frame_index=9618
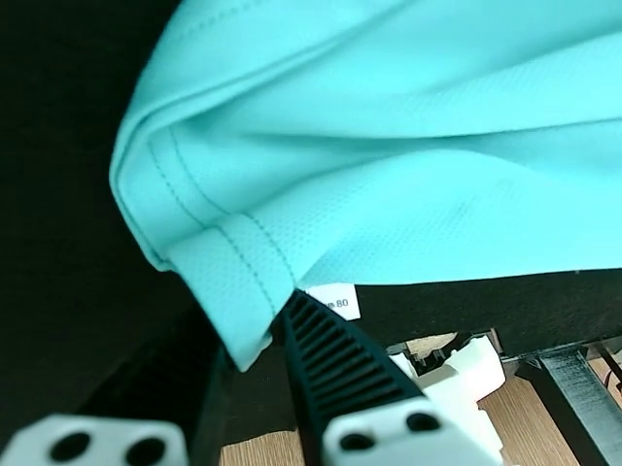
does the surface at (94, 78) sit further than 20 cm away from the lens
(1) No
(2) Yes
1
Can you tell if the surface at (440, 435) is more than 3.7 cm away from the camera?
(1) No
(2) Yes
2
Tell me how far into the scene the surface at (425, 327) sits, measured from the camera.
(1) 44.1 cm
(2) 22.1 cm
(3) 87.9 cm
2
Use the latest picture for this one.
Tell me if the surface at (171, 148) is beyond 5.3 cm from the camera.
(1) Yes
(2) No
1
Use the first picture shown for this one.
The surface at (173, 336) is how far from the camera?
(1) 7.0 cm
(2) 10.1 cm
2
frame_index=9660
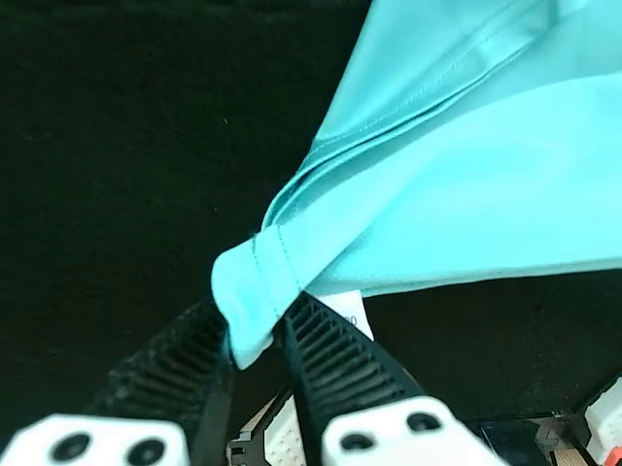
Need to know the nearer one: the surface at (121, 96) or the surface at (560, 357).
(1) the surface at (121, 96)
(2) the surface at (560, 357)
1
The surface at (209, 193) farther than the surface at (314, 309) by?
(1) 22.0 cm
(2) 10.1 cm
2
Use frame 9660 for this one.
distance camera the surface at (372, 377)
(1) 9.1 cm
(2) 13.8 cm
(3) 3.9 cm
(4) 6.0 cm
1
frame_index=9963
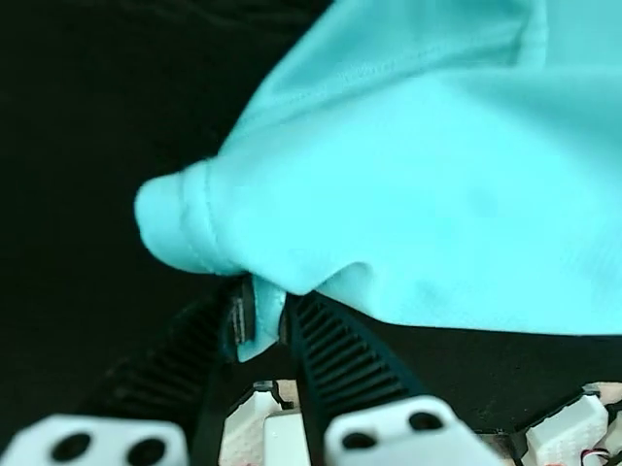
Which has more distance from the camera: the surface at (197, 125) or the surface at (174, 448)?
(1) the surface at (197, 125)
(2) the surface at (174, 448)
1
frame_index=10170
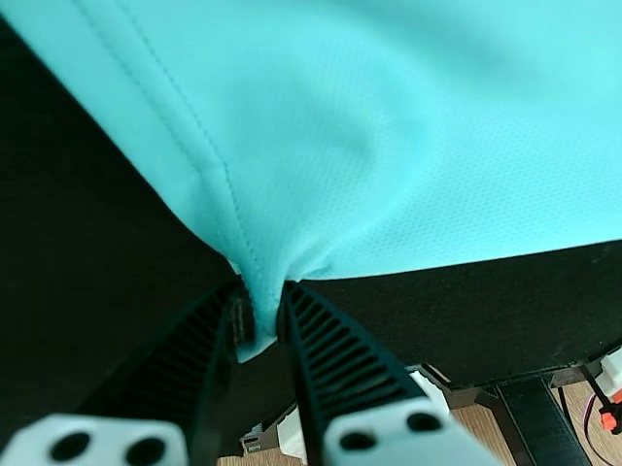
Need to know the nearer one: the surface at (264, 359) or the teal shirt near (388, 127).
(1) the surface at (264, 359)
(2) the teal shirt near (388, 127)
2
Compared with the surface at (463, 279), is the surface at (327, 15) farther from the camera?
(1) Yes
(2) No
2
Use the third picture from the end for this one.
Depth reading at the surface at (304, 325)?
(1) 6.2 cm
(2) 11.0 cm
2
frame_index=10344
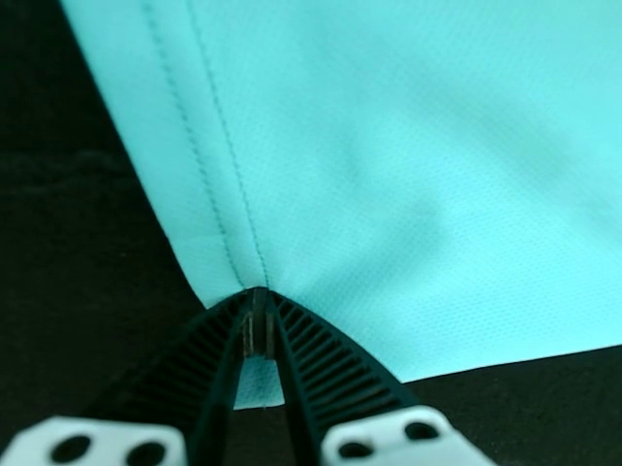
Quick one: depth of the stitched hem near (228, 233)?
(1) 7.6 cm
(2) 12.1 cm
2
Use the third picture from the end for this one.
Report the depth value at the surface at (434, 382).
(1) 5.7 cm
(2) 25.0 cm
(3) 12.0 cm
2
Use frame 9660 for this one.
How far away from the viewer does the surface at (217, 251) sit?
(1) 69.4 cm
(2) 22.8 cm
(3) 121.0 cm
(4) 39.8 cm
2
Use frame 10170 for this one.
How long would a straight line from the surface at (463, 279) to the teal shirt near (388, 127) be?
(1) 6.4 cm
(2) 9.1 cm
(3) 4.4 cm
2
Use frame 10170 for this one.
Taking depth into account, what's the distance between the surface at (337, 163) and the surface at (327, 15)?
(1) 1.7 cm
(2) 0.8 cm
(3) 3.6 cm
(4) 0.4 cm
3
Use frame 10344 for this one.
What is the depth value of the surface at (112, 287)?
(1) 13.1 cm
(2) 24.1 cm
1
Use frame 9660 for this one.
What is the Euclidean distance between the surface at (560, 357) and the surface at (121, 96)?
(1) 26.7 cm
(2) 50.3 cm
1
